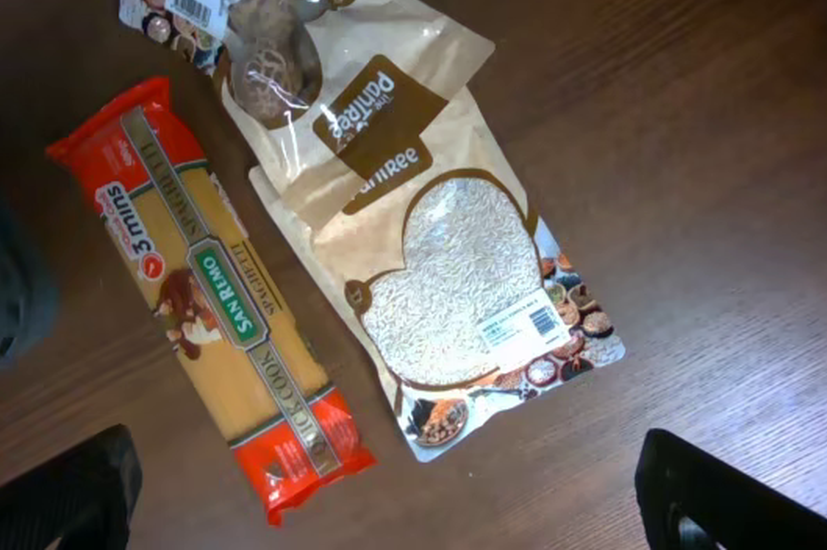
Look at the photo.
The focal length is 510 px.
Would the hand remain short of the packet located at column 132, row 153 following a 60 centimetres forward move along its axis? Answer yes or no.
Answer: no
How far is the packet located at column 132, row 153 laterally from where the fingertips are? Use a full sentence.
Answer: Centering the tool tip on the packet located at column 132, row 153 calls for a sideways translation of 18 centimetres left.
